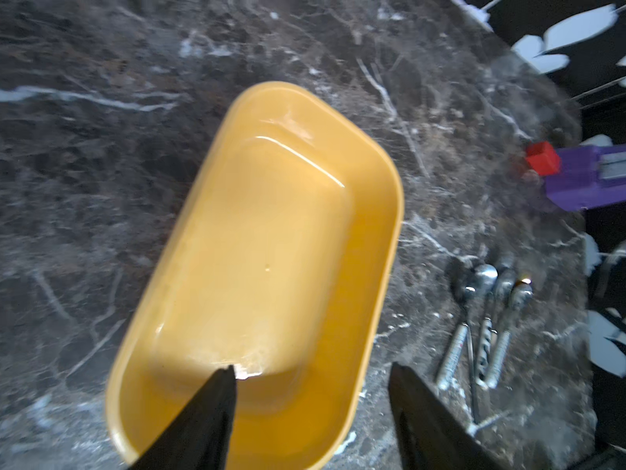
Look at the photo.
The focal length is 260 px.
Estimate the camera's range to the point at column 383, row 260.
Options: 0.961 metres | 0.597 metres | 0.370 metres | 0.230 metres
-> 0.230 metres
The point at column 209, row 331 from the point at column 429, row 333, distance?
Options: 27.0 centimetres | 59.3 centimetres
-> 27.0 centimetres
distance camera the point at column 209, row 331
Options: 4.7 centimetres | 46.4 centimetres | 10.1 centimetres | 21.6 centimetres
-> 21.6 centimetres
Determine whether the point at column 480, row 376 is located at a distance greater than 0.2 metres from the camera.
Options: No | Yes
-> Yes
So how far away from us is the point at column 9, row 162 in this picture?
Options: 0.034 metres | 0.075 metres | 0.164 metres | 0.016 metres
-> 0.164 metres
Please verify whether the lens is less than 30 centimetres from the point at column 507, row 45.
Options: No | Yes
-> No
